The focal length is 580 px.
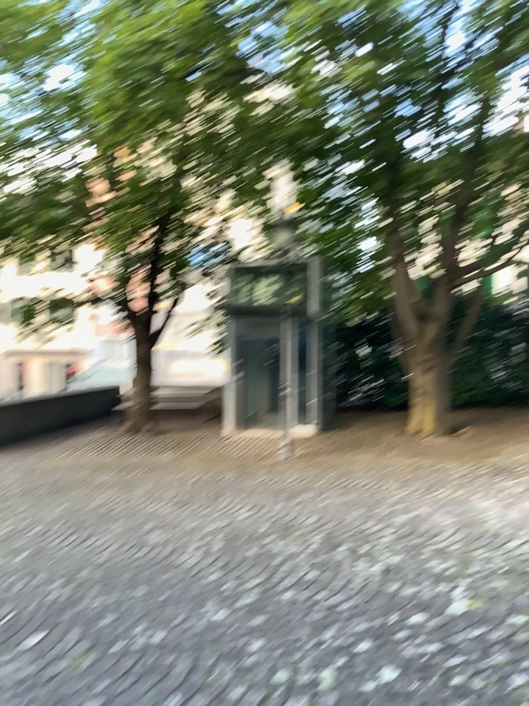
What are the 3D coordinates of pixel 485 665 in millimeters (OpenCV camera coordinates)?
(944, 1360, 2492)

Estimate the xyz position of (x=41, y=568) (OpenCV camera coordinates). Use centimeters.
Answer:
(-156, 156, 410)

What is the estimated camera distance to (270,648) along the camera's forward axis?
2783 mm

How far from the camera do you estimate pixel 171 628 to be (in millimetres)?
3076

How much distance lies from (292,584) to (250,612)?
0.43m

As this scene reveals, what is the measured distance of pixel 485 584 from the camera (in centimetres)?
332

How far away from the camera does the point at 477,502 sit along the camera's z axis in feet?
15.3

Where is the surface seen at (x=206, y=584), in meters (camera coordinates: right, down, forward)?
(-0.35, 1.49, 3.65)

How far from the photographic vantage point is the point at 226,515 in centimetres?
486

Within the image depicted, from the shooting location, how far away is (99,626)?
3.17 meters

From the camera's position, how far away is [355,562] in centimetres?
382

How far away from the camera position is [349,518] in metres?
4.58

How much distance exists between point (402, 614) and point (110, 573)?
1.95 metres

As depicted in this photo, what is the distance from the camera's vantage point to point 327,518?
462cm
